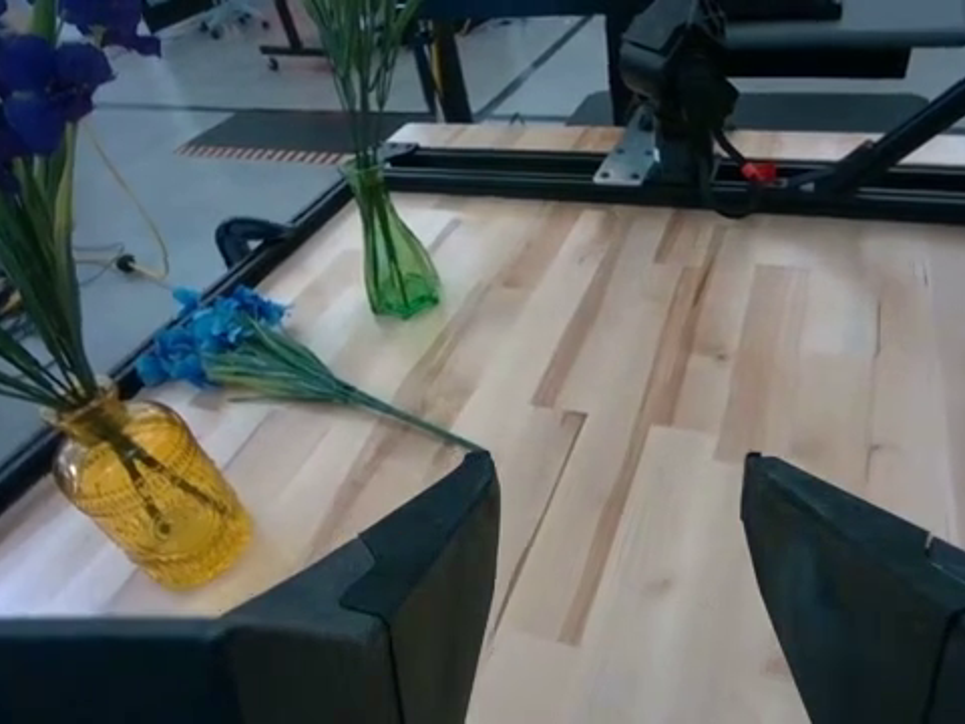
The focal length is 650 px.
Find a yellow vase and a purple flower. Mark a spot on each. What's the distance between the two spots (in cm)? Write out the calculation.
Yellow vase: pixel (137, 473), depth ≈ 33.3 cm
Purple flower: pixel (51, 77), depth ≈ 20.8 cm
Gap in the image plane ≈ 15.8 cm
Depth gap = 33.3 - 20.8 = 12.5 cm
Total distance = sqrt(gap in the image plane^2 + depth gap^2) = sqrt(15.8^2 + 12.5^2) = 20.1 cm
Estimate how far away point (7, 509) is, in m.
0.438
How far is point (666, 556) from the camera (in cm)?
35.6
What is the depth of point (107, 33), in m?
0.219
